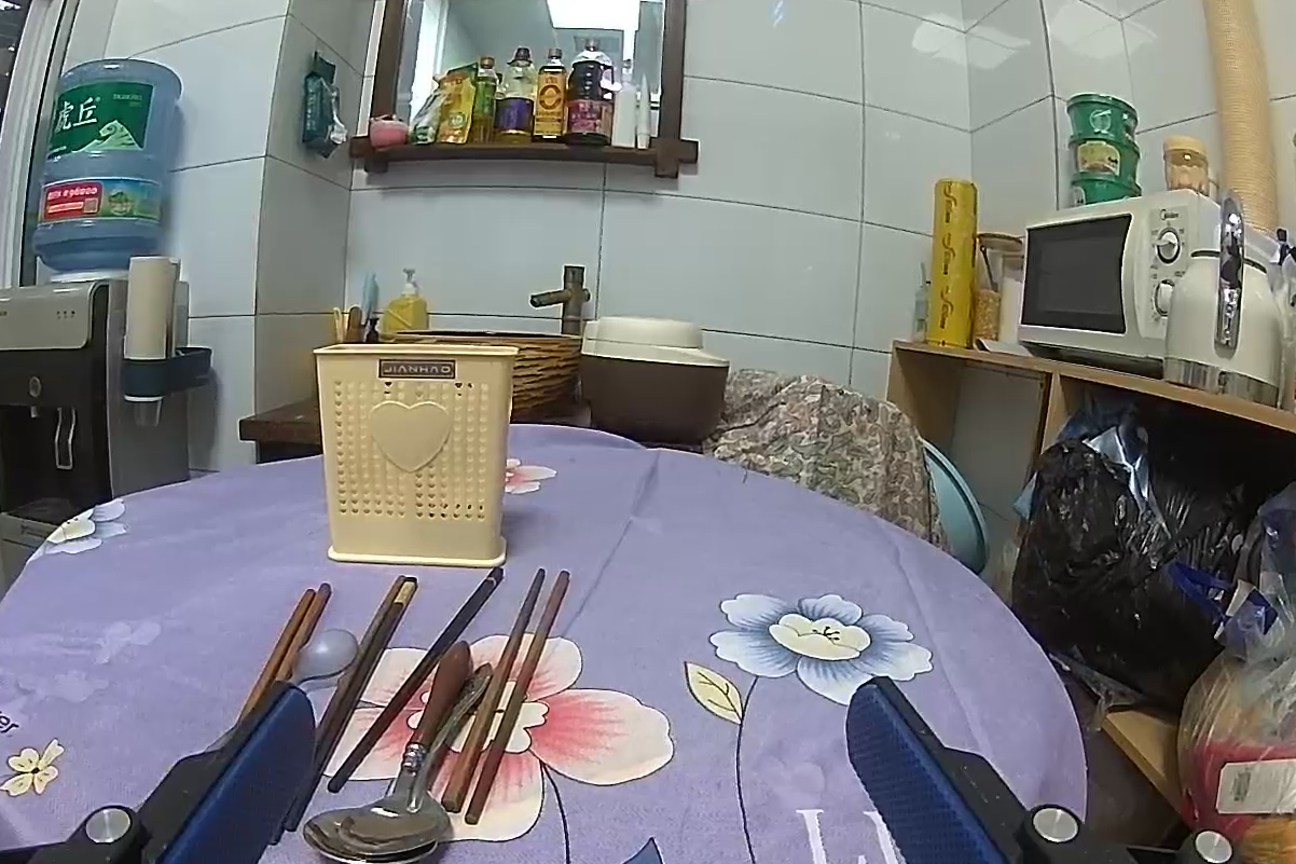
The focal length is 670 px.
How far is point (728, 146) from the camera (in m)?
1.309
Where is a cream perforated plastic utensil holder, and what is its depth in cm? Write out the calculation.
Pixel: (413, 423)
Edges: (324, 451), (506, 456)
Size in pixels = sqrt((506 - 324)^2 + (456 - 451)^2) = 182 px
Real size: about 13.1 cm
Depth = focal length * real size / size in pixels = 670 * 13.1 / 182 = 48.2 cm
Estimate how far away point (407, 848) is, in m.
0.194
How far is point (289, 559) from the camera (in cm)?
45.6
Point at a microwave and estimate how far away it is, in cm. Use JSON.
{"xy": [1107, 266], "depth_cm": 72.6}
